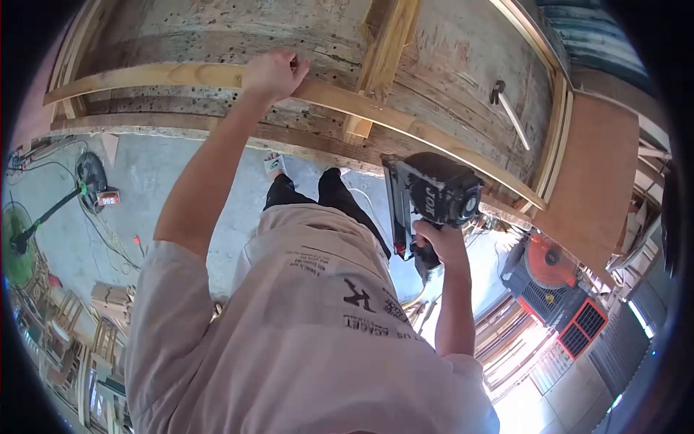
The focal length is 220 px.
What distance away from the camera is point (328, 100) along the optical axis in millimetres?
353

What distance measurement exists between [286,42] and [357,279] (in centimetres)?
48.4

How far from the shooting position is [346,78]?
16.73 inches

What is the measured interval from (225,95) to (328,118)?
0.238 meters

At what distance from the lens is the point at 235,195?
3.902ft

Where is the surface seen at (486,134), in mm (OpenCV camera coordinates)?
(479, -291, 573)

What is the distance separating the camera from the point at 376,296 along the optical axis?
10.94 inches

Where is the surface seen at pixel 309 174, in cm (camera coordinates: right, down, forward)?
(-17.8, -27.0, 119.9)

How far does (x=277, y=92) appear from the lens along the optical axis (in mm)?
288

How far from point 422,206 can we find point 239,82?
1.193 feet

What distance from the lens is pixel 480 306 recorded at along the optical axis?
285.7 centimetres

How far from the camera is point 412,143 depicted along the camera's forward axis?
1.733 ft

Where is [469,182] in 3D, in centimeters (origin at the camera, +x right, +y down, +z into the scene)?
(15.7, -5.0, 23.8)

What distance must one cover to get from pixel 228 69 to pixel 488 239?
248.0cm

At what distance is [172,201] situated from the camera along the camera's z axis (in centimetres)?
20.7

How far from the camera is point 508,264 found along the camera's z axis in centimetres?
237.8

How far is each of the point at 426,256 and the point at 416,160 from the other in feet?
0.583
